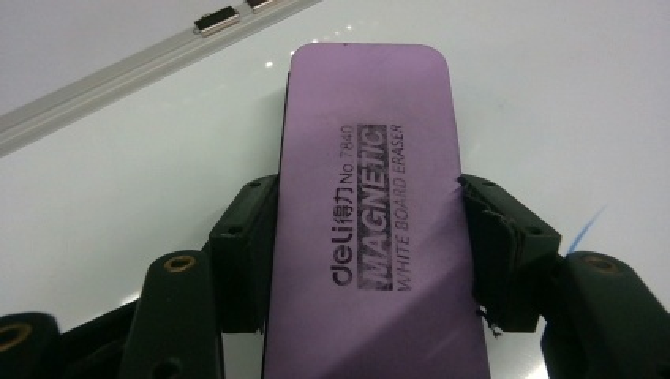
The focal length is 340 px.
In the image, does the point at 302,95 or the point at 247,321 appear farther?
the point at 302,95

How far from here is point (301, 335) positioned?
73mm

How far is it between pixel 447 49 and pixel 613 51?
7.3cm

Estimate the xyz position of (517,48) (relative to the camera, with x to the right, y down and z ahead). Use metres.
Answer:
(0.080, -0.062, 0.149)

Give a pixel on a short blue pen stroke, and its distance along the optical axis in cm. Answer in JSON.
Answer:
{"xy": [577, 240], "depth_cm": 11.7}

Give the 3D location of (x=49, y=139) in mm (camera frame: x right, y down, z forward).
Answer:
(-111, -20, 132)

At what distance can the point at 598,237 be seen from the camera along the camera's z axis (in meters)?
0.117

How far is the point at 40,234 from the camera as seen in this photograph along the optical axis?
118mm

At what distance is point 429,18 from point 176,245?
0.469 ft

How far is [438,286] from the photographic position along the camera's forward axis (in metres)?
0.078

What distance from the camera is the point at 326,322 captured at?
2.93 inches

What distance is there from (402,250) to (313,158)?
3.2 centimetres

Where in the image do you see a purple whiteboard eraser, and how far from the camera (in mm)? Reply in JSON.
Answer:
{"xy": [372, 229], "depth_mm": 82}

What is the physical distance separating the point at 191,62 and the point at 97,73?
0.131ft

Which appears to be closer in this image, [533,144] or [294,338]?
[294,338]

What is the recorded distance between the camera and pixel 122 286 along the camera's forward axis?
0.112m

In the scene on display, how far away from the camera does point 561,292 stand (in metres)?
0.061

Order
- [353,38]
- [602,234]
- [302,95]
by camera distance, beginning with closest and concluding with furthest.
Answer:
[302,95]
[602,234]
[353,38]

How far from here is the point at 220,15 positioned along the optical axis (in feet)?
0.509
